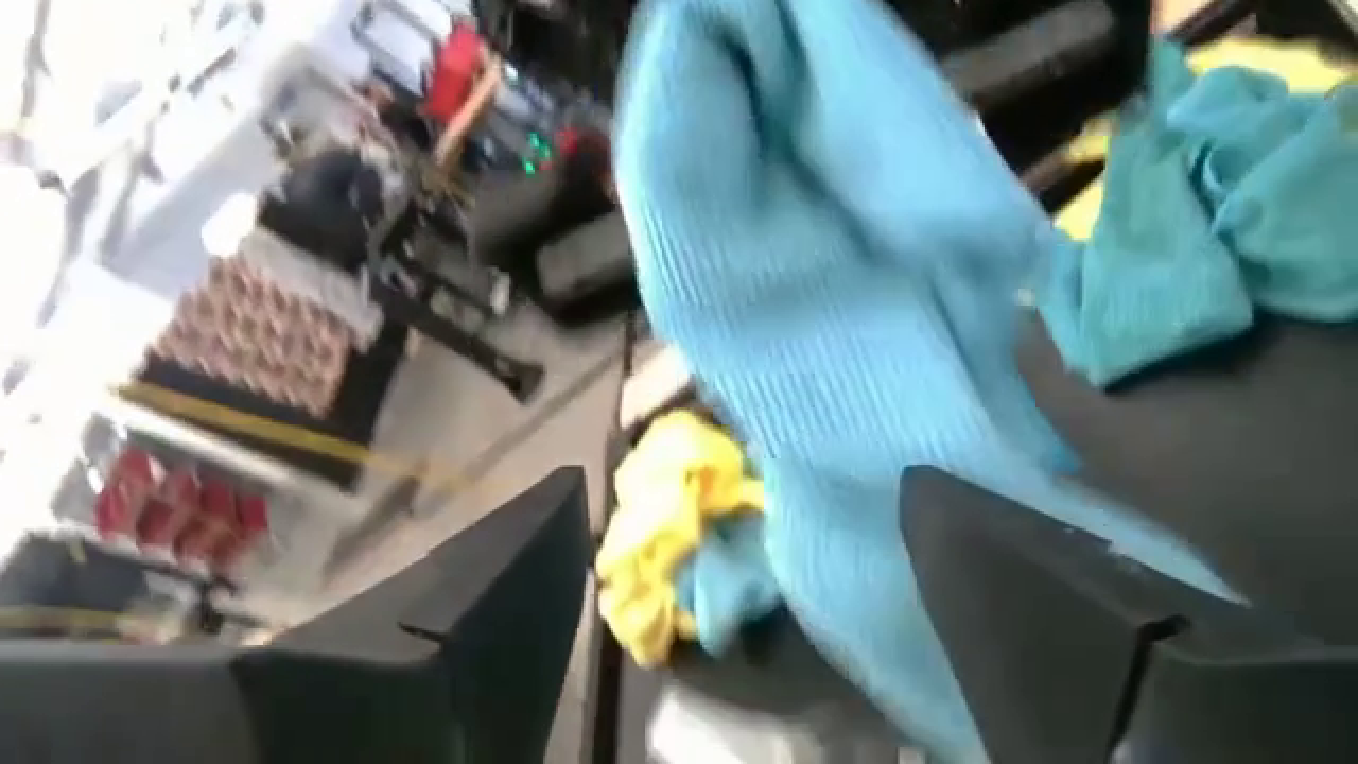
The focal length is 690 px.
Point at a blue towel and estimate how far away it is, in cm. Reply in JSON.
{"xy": [1223, 236], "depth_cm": 38.2}
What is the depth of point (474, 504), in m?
3.456
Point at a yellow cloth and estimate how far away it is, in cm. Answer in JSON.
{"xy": [682, 484], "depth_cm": 60.8}
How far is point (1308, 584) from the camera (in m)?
0.322
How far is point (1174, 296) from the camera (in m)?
0.393
